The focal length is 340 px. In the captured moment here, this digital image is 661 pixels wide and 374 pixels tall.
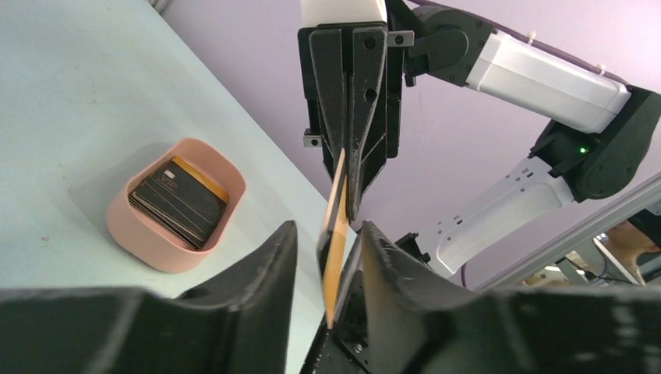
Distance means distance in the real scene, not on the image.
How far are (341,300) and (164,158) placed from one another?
319 millimetres

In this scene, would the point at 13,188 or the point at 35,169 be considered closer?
the point at 13,188

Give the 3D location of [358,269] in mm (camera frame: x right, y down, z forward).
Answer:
(51, 154, 637)

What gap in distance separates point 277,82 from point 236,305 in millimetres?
778

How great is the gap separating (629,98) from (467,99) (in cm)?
37.5

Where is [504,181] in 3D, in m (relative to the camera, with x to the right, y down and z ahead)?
(0.229, -0.008, 0.442)

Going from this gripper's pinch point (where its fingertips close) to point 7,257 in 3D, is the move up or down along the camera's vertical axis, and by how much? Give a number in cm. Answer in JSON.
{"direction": "down", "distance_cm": 3.1}

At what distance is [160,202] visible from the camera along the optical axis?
35.4 centimetres

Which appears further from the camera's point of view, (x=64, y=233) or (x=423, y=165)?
(x=423, y=165)

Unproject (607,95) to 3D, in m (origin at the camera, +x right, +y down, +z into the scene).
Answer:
(0.287, -0.097, 0.346)

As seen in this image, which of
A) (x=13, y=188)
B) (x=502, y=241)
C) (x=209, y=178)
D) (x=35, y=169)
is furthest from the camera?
(x=502, y=241)

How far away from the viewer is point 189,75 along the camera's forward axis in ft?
2.141

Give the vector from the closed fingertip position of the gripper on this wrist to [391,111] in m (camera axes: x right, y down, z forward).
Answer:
(0.046, -0.076, 0.103)

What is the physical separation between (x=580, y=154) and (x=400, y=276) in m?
0.405

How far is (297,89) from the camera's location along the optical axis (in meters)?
0.777

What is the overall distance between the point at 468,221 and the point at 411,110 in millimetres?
365

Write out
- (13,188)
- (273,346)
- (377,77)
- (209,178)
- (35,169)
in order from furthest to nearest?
(209,178)
(35,169)
(13,188)
(377,77)
(273,346)

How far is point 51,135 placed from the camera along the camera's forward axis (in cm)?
32.3

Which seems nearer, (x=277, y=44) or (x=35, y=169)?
(x=35, y=169)

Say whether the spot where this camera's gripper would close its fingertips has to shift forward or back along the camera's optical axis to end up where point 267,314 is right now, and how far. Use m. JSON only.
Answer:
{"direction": "back", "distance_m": 0.066}

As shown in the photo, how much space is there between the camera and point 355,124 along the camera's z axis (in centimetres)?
21.7

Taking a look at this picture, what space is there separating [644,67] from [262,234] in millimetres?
748

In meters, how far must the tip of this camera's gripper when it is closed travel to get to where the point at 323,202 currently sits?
0.587

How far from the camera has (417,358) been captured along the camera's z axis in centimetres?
6.0

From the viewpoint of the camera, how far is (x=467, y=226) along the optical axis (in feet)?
1.467

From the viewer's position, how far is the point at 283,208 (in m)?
0.585

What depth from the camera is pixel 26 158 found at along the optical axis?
0.290 m
